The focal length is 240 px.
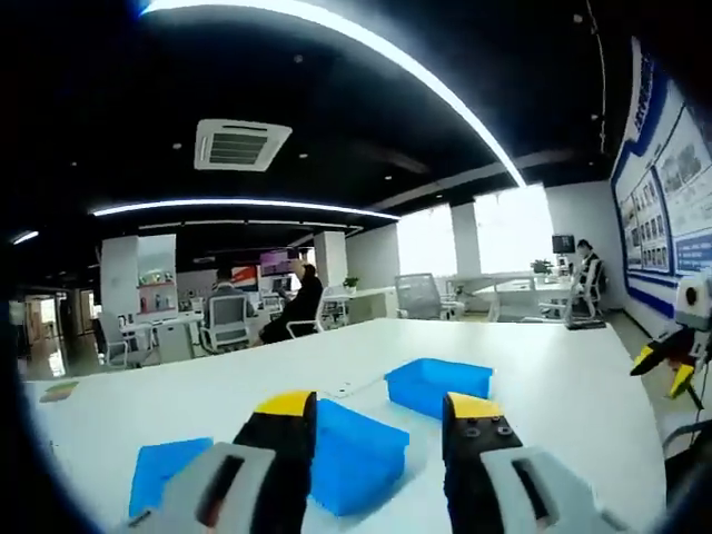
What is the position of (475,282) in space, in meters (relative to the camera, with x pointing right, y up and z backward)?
(2.091, 0.145, -4.479)

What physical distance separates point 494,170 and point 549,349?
3.633m

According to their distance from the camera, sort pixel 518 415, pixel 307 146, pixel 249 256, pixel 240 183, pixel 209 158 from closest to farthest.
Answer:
pixel 518 415 < pixel 209 158 < pixel 307 146 < pixel 240 183 < pixel 249 256

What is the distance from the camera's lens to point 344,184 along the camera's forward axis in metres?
3.432

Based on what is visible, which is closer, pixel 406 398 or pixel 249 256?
pixel 406 398

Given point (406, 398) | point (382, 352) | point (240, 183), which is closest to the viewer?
point (406, 398)

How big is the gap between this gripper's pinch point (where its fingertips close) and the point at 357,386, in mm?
392

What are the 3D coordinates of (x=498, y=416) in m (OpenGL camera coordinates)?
(0.051, -0.051, -0.074)

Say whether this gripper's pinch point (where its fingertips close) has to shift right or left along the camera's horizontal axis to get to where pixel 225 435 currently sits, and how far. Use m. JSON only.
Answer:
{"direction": "left", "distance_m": 0.243}

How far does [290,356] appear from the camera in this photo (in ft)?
2.377

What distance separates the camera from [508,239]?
402.6 centimetres

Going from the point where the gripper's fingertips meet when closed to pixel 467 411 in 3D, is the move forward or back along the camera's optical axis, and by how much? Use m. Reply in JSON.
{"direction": "back", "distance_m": 0.041}

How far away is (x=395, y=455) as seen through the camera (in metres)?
0.206

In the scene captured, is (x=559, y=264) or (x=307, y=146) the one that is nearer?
(x=307, y=146)

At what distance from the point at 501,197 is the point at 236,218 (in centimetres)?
529.7

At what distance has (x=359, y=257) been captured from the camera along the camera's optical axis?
225.95 inches

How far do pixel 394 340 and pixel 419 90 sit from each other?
7.003 feet

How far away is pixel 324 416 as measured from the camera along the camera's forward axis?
318mm

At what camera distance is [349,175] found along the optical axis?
3.164 metres

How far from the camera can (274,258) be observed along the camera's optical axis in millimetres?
3032

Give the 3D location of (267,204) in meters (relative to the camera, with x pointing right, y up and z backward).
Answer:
(-1.717, 1.383, -3.369)

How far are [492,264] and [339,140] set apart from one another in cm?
366.9

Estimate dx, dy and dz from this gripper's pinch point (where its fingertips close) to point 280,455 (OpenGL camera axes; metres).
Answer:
(-0.027, -0.003, 0.067)

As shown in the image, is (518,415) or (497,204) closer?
(518,415)

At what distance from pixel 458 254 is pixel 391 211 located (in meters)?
1.741

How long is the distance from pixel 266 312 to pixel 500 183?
464.7cm

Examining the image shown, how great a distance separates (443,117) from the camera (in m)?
1.945
